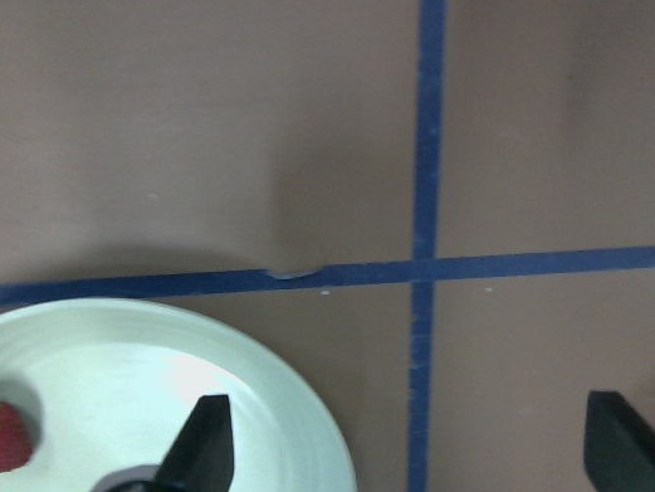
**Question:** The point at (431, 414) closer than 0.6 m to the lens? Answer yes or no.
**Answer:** yes

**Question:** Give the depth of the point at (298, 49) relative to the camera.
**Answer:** 0.213 m

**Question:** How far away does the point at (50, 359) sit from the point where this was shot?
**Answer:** 0.240 m

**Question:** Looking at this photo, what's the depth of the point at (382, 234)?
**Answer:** 0.236 m

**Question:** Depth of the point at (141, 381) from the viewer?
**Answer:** 0.248 m

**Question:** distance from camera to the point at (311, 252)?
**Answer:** 0.238 m

